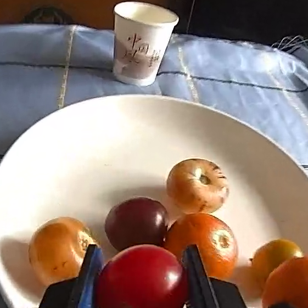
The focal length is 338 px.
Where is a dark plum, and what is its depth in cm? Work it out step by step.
Pixel: (136, 222)
Opposite edges: (104, 226), (167, 219)
Apparent span = sqrt((167 - 104)**2 + (226 - 219)**2) = 63 px
True span ~ 3.9 cm
Distance = focal length * true span / apparent span = 338 * 3.9 / 63 = 20.9 cm
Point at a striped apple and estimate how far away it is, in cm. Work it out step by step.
Pixel: (196, 185)
Opposite edges: (166, 188), (228, 184)
Apparent span = sqrt((228 - 166)**2 + (188 - 184)**2) = 62 px
True span ~ 4.7 cm
Distance = focal length * true span / apparent span = 338 * 4.7 / 62 = 25.6 cm
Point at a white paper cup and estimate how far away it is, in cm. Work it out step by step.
Pixel: (143, 41)
Opposite edges: (113, 39), (166, 49)
Apparent span = sqrt((166 - 113)**2 + (49 - 39)**2) = 54 px
True span ~ 6.0 cm
Distance = focal length * true span / apparent span = 338 * 6.0 / 54 = 37.6 cm
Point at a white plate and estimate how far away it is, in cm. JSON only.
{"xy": [91, 140], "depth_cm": 27.6}
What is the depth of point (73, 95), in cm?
35.2
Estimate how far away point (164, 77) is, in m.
0.41
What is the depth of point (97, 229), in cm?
23.1
